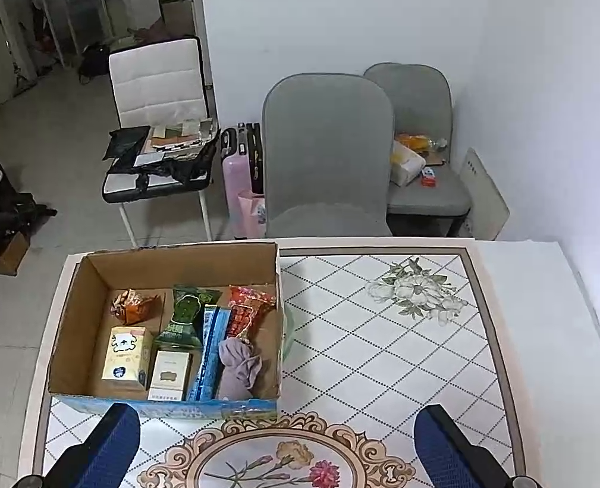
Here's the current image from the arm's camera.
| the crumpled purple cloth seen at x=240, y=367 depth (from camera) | 19.0 inches |
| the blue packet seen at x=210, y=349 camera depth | 20.2 inches |
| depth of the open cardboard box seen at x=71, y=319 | 19.1 inches |
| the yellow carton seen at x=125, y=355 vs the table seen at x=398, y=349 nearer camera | the yellow carton |
